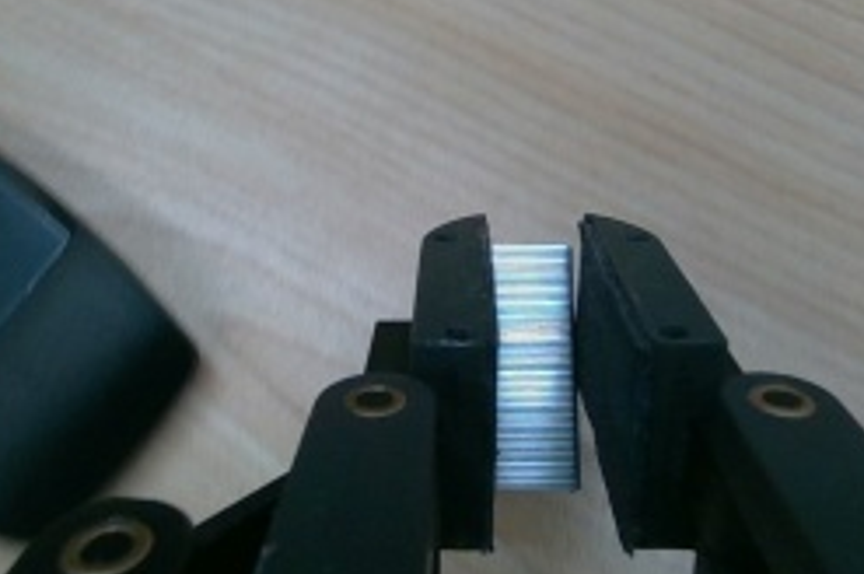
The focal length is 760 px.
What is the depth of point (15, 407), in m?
0.12
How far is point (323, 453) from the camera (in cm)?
6.3
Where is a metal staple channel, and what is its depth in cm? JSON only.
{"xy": [529, 267], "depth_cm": 10.7}
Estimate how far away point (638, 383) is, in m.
0.08
